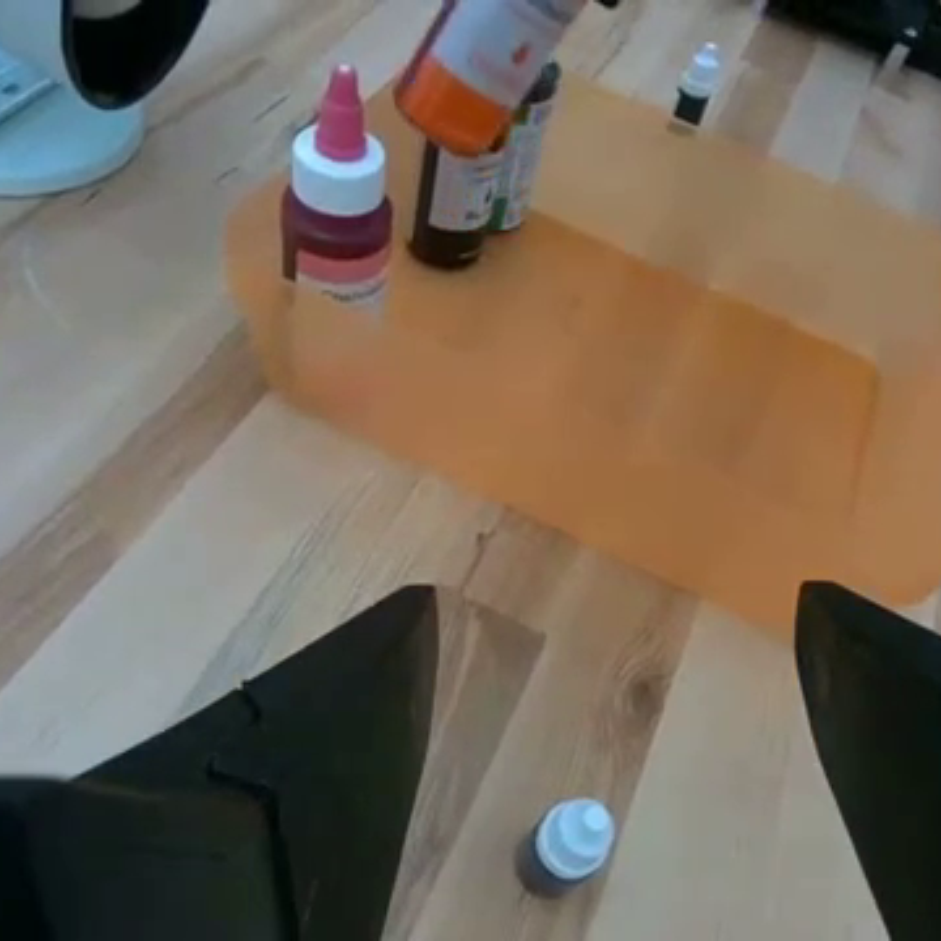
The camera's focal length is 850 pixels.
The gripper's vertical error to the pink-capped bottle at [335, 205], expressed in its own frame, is 47 mm up.
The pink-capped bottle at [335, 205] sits 185 mm from the gripper's fingertips.
